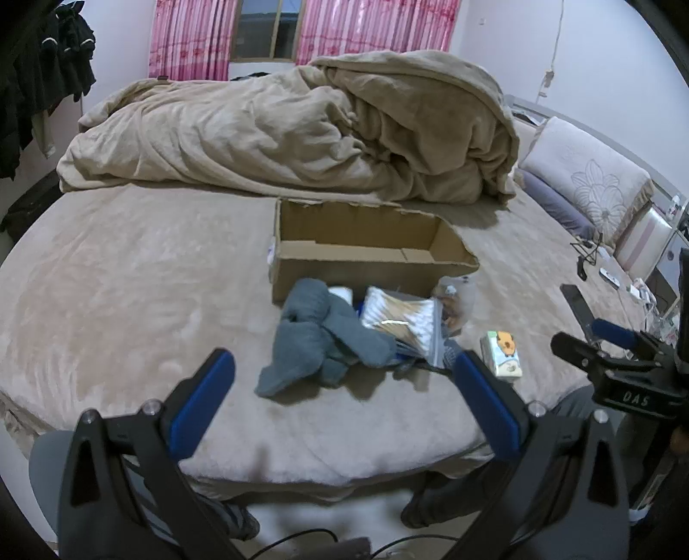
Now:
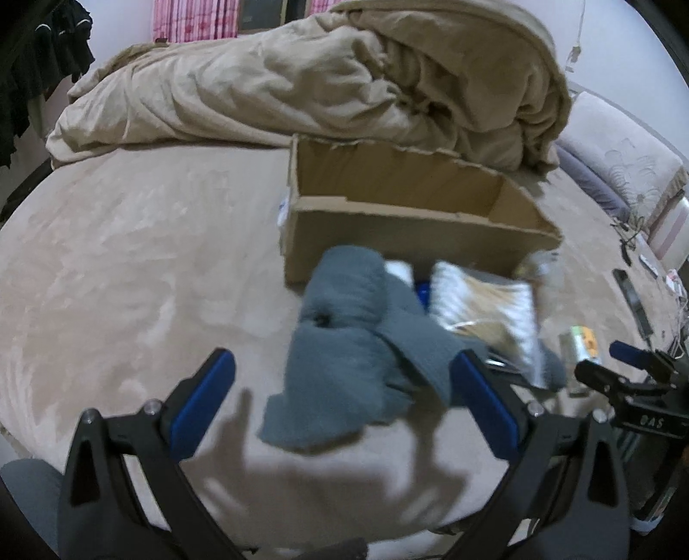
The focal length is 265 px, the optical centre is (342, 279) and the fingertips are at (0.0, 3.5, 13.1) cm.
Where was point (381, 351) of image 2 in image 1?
[324, 335]
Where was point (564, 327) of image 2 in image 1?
[485, 332]
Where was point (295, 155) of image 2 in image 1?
[278, 216]
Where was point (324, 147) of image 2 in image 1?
[299, 207]
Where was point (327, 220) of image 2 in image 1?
[297, 263]
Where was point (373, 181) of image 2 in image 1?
[335, 228]
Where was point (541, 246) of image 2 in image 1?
[457, 273]
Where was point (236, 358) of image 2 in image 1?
[236, 354]
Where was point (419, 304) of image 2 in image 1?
[355, 313]
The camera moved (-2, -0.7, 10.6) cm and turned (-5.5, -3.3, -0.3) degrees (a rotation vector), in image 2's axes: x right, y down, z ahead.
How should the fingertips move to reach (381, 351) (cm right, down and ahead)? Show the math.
In image 1: (324, 335)
Lens distortion: small
With the camera's turn undone = (324, 335) rotated by (5.5, 3.3, 0.3) degrees = (339, 309)
Shift in x = 339 - 381 = -42 px
Pixels from centre = 339 - 342 = -3 px
Depth = (focal length · move right - pixels from centre · move ahead) / shift = (265 · (-2) - (-3) · 10.6) / (-42) = (-530 - (-31.8)) / (-42) = -498.2 / (-42) = 11.9 cm
Right of the camera ≈ 1.8 cm
Down from the camera ≈ 3.4 cm
Offset = (right, down, depth) - fingertips = (1.8, 3.4, 11.9) - (0.0, 3.5, 13.1) = (1.8, -0.1, -1.2) cm
Between the fingers? yes
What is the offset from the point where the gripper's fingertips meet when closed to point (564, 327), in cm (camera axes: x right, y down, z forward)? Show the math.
In image 1: (485, 332)
Lens distortion: too large to triangulate
Estimated depth ≈ 20.3 cm
Right of the camera ≈ 23.4 cm
Down from the camera ≈ 5.1 cm
Offset = (right, down, depth) - fingertips = (23.4, 5.1, 20.3) - (0.0, 3.5, 13.1) = (23.4, 1.6, 7.2) cm
Between the fingers? no
